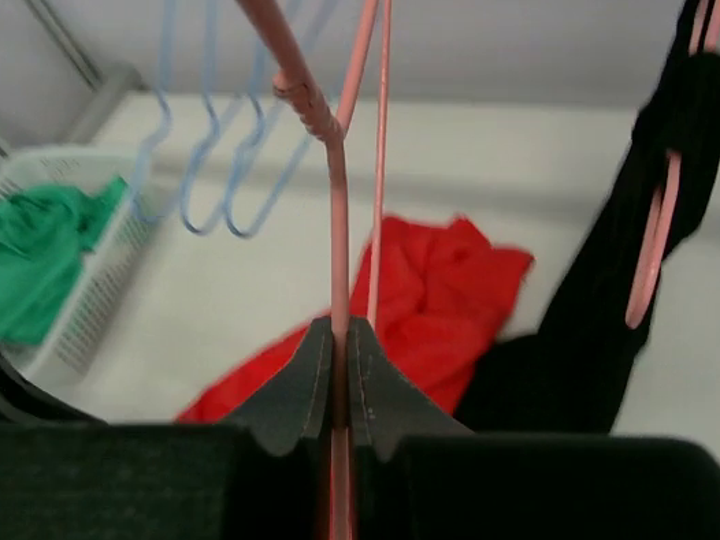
1. How far back from the lens is pixel (173, 274)? Tell me briefly.
Estimated at 72.2 centimeters.
2. How far back from the lens is pixel (685, 111)? Tell me briefly.
Estimated at 22.3 centimeters.
3. How far back from the lens is pixel (719, 285)? Tell me briefly.
Estimated at 56.2 centimeters.
4. How far back from the lens is pixel (263, 212)? Tell me briefly.
Estimated at 74.9 centimeters.
5. How far back from the lens is pixel (189, 223)? Tell me briefly.
Estimated at 76.2 centimeters.
6. How far back from the lens is pixel (602, 122)? Tell me briefly.
Estimated at 71.6 centimeters.
